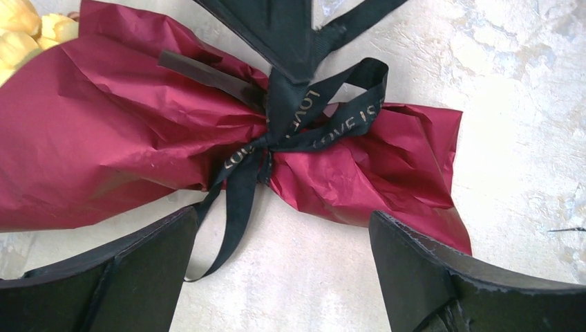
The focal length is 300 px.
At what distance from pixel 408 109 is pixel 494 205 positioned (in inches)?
4.38

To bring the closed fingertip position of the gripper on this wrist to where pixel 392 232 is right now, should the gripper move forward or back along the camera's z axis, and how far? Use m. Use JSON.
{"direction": "back", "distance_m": 0.035}

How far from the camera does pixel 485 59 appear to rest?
257mm

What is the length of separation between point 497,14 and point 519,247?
20.0 centimetres

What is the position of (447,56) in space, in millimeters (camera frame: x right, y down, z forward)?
(134, -98, 263)

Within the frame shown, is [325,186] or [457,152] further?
[457,152]

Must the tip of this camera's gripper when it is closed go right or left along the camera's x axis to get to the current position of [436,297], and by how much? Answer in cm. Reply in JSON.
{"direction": "right", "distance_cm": 4.4}

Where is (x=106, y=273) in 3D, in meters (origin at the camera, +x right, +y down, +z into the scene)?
(-0.050, 0.028, 0.077)

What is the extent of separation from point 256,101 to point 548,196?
244 millimetres

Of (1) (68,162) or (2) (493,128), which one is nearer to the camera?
(1) (68,162)

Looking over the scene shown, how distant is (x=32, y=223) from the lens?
0.227 meters

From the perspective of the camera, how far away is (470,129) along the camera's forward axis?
25.3 centimetres

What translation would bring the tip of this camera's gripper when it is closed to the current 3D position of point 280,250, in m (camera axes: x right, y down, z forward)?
(-0.007, 0.050, 0.121)

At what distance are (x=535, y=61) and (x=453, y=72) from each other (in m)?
0.065

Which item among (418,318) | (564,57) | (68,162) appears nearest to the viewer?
(418,318)

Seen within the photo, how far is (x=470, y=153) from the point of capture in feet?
0.821

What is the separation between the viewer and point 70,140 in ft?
0.629

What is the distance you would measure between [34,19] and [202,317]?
0.282 metres

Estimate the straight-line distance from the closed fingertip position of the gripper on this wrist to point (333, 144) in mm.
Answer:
85

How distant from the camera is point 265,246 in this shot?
0.894ft

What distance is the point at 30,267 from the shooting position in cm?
31.6

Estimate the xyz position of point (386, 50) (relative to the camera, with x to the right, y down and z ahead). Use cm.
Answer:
(8.3, -10.8, 27.4)

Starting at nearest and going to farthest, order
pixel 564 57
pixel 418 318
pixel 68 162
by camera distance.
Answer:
1. pixel 418 318
2. pixel 68 162
3. pixel 564 57

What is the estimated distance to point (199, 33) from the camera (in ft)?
1.021

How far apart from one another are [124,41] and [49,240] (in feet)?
0.769

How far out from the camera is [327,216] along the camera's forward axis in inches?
9.12

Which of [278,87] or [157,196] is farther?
[157,196]
